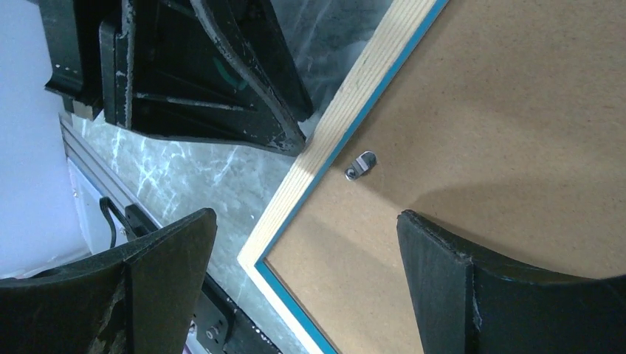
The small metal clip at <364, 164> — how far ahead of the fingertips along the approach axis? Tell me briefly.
1.0 in ahead.
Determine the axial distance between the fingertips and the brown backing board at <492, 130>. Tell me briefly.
Around 0.5 in forward.
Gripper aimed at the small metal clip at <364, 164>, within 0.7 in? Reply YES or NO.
NO
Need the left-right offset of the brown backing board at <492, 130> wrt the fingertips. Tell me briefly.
It's 2.9 in to the right.
